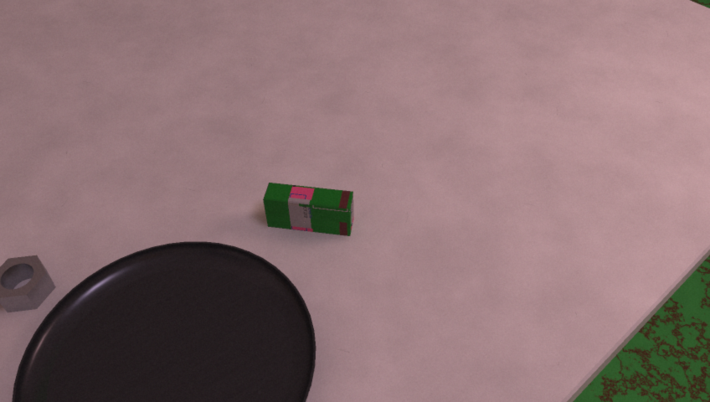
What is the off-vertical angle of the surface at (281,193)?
90°.
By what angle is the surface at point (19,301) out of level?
90°.
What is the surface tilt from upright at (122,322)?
90°.
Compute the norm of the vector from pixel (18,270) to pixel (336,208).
218 millimetres.
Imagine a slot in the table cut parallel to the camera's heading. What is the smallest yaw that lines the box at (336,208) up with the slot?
81°.
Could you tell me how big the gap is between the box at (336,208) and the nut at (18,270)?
148 millimetres.
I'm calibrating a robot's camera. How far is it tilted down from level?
48°.
